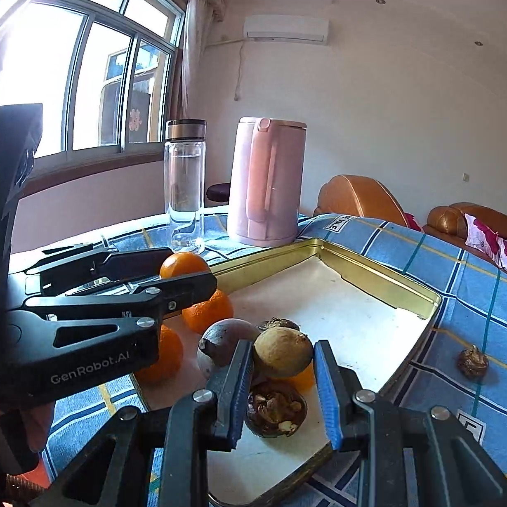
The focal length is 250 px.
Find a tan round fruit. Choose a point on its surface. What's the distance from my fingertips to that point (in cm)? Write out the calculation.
Where the fingertips would meet: at (283, 352), depth ≈ 12.9 cm
Tan round fruit: at (283, 352), depth ≈ 11.1 cm
Ahead = object depth - fingertip depth = 11.1 - 12.9 = -1.8 cm
Right of the fingertips ≈ 0.0 cm
Down from the fingertips ≈ -0.5 cm
Distance = √(ahead² + right² + down²) = √((-1.8)² + 0.0² + (-0.5)²) = 1.9 cm
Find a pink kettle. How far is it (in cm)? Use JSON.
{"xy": [270, 147], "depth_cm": 32.1}
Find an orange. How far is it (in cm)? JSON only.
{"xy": [199, 317], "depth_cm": 21.1}
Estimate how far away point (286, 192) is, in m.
0.418
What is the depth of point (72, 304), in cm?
7.9
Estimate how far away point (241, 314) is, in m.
0.263
